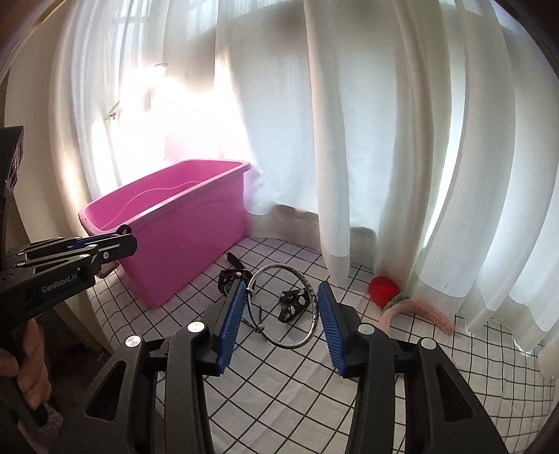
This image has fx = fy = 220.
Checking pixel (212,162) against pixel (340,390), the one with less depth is pixel (340,390).
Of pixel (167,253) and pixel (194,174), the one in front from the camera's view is pixel (167,253).
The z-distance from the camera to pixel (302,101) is 0.362 metres.
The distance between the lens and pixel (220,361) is 0.069 metres.
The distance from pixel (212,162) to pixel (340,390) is 0.556 metres.
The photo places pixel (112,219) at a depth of 0.391 metres.
